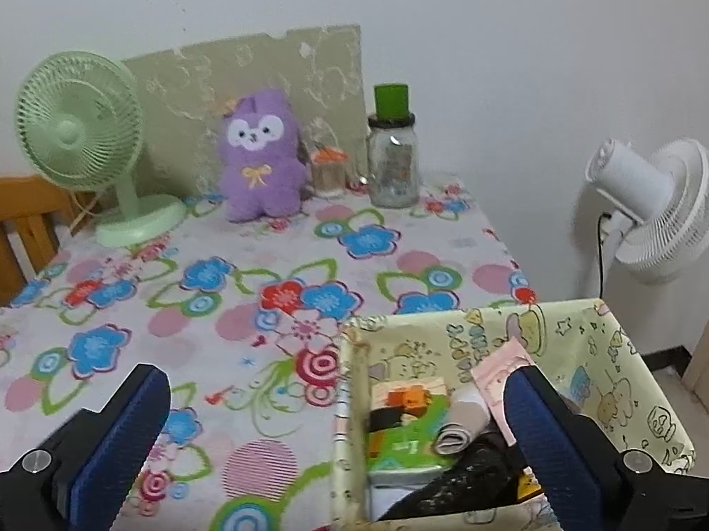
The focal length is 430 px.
Prompt: Split the photo with one vertical cut so the purple plush toy and the green pack land in different parts: is the purple plush toy in the right or left part?
Response: Left

Prompt: If the robot shifts sideways to the camera's right, does it go toward or away from the white fan?
Response: Toward

Prompt: Which side of the frame should the arm head for if it wants to avoid the white fan: right or left?
Response: Left

Prompt: Which side of the purple plush toy needs a block so the green pack can't slide sideways into it, right or left, from the camera's view?
Response: Right

